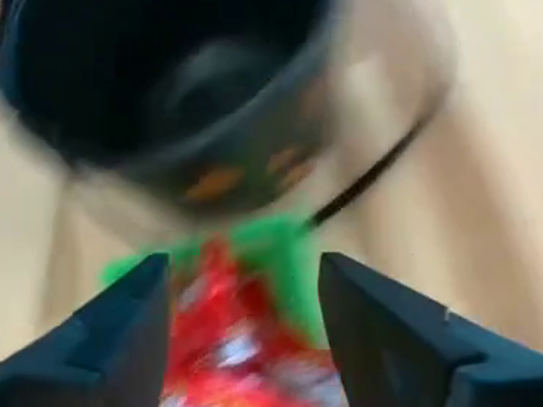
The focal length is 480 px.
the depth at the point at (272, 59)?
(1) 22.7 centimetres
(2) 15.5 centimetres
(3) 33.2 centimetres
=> 3
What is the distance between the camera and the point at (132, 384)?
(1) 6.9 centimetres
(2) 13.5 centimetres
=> 1
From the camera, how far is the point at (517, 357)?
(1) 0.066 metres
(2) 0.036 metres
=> 1
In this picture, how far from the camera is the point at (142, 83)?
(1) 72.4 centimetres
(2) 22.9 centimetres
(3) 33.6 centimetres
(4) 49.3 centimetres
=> 3
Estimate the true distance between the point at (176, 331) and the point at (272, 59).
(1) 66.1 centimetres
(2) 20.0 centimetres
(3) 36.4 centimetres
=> 2
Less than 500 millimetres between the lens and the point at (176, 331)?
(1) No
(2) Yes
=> 2
